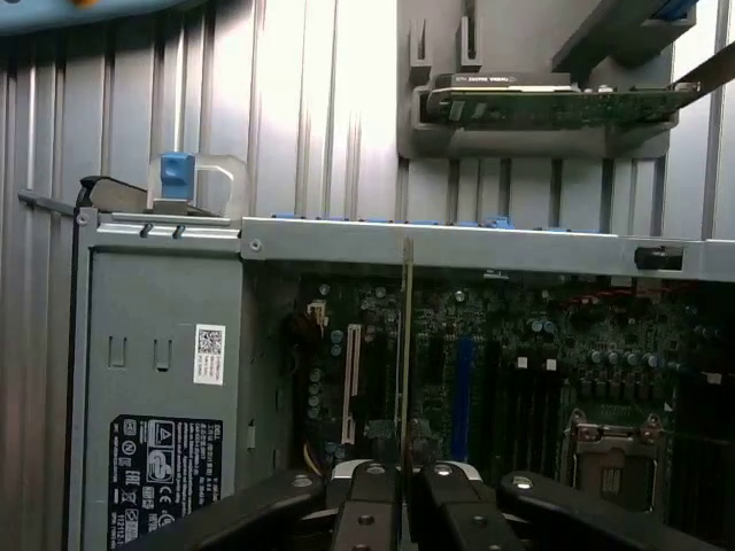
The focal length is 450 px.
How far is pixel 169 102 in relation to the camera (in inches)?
13.98

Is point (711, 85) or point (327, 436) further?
point (327, 436)

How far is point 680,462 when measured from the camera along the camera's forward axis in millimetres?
332

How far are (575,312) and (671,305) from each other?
71 millimetres

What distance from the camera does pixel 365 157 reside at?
0.350 meters

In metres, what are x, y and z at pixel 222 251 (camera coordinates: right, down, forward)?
(-0.061, -0.012, 0.191)

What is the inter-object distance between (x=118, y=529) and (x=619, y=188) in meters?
0.385

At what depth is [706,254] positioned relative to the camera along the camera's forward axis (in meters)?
0.183

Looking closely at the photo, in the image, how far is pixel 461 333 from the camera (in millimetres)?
337

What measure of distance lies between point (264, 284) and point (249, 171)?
0.511ft

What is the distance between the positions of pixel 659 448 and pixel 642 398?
3.9 cm

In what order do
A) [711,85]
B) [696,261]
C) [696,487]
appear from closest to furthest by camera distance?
[696,261], [711,85], [696,487]

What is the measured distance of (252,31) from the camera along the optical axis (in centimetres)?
35.1

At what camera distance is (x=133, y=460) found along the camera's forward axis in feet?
0.644

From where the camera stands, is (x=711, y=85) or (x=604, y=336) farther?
(x=604, y=336)

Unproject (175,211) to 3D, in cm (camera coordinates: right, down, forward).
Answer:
(-8.3, -3.0, 19.6)

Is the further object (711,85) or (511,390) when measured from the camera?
(511,390)

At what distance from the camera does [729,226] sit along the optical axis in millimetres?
344

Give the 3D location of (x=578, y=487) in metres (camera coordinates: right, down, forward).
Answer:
(0.158, 0.154, 0.333)

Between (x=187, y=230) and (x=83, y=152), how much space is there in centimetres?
23.8

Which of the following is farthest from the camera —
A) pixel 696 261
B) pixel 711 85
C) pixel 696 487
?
pixel 696 487

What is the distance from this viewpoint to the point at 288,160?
35.2 cm

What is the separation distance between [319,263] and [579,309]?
8.89 inches
